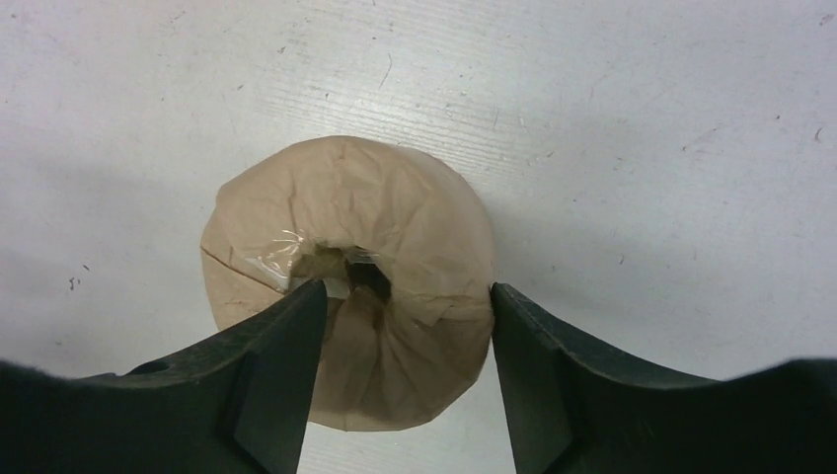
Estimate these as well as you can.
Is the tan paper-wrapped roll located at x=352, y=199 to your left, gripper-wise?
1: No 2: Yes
2
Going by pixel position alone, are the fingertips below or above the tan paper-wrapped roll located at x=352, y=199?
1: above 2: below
2
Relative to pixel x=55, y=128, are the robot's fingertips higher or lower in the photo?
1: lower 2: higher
1
